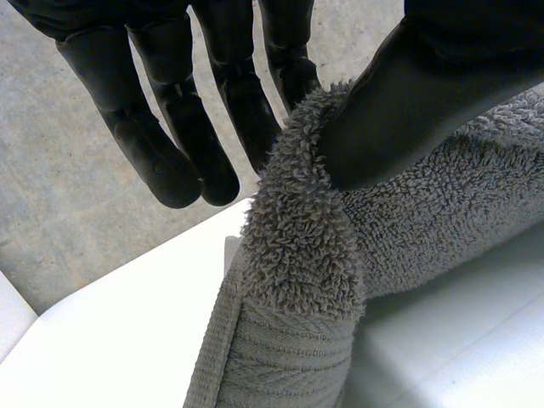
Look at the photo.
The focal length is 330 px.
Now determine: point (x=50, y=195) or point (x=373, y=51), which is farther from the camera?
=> The farther one is point (x=373, y=51).
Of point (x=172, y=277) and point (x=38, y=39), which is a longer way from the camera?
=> That would be point (x=38, y=39).
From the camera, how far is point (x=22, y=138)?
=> Roughly 56.1 cm.
